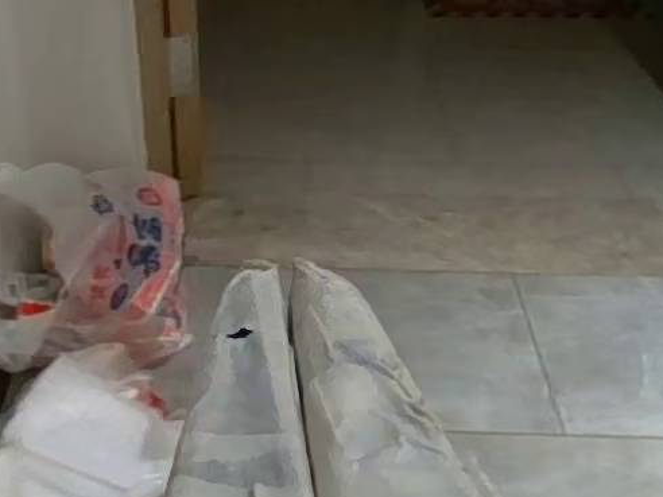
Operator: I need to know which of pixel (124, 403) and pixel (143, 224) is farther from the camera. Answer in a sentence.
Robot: Pixel (143, 224) is further away.
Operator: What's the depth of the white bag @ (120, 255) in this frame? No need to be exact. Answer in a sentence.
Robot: Its depth is about 1.2 metres.
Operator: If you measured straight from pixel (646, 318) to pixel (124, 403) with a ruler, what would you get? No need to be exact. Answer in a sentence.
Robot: That's roughly 0.8 metres.
